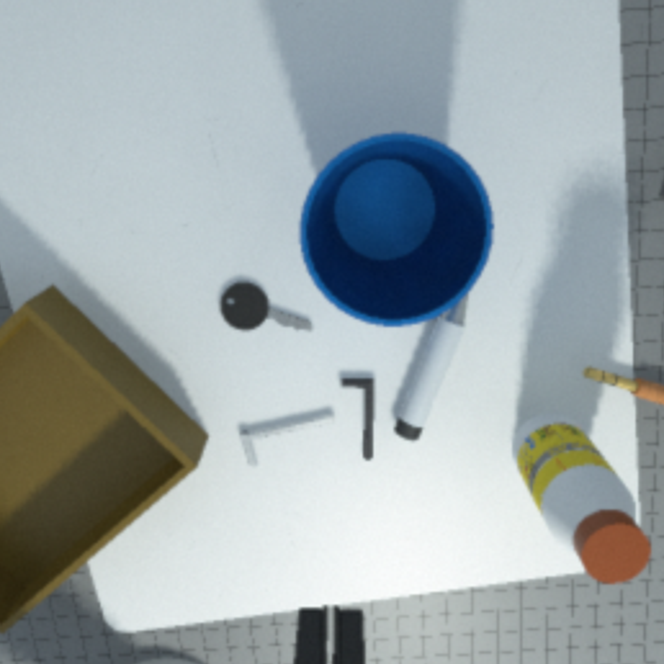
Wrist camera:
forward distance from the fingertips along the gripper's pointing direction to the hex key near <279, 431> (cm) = 29.6
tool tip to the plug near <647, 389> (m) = 0.341
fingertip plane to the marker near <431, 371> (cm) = 28.5
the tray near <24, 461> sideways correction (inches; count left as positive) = 7.1
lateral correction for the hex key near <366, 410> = right
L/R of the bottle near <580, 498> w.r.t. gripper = right
